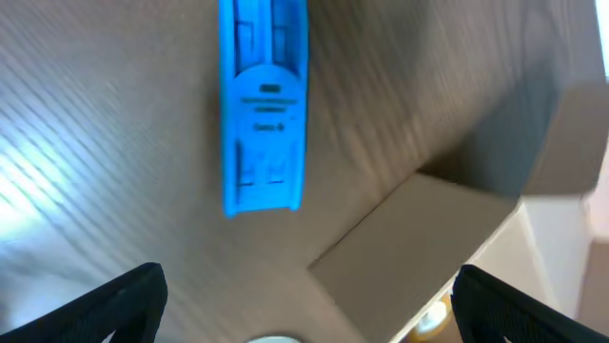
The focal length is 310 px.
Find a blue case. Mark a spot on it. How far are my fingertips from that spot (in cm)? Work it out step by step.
Where the fingertips would meet: at (303, 281), depth ≈ 9.5 cm
Blue case: at (263, 24), depth ≈ 18.3 cm
Forward = object depth - fingertip depth = 18.3 - 9.5 = 8.8 cm
Right of the fingertips ≈ -2.5 cm
Down from the fingertips ≈ -12.1 cm
Straight-line distance = √(forward² + right² + down²) = √(8.8² + (-2.5)² + (-12.1)²) = 15.2 cm
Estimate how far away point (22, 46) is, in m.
0.16
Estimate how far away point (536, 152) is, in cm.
35.7
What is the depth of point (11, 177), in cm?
16.9
